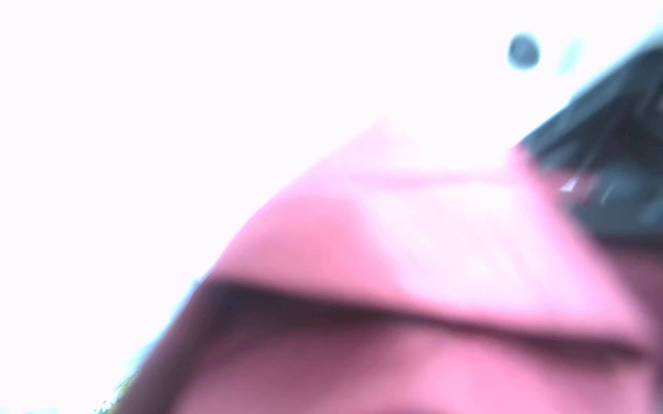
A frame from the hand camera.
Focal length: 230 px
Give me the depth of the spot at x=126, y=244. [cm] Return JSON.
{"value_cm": 36.4}
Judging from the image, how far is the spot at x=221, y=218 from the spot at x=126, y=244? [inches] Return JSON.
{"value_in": 6.1}
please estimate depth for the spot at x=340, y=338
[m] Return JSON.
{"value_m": 0.065}
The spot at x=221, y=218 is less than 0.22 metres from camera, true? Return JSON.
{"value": false}
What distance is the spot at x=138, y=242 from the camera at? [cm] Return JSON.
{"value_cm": 37.6}
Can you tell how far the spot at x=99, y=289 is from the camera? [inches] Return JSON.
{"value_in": 13.7}
